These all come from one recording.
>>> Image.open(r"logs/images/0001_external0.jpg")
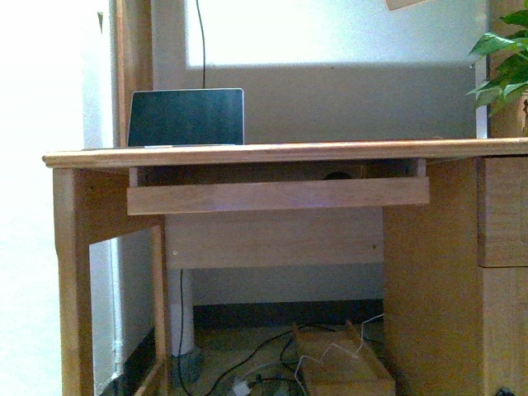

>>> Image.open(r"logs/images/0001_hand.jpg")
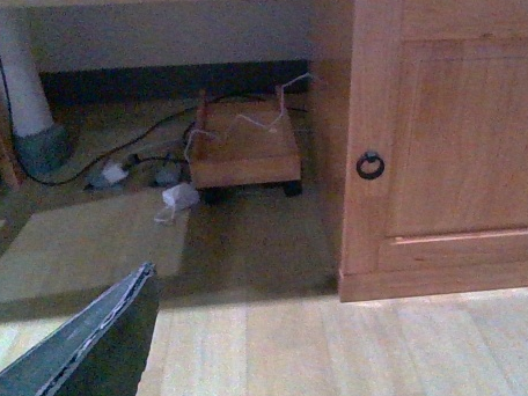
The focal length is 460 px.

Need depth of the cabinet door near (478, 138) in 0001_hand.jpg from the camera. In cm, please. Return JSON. {"estimate_cm": 65.6}
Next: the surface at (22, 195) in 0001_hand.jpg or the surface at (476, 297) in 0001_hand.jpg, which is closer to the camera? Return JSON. {"estimate": "surface at (476, 297) in 0001_hand.jpg"}
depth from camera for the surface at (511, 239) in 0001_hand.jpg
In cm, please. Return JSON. {"estimate_cm": 73.9}
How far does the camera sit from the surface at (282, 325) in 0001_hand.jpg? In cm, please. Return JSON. {"estimate_cm": 80.7}
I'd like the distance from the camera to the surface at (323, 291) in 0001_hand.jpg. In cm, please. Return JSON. {"estimate_cm": 86.8}
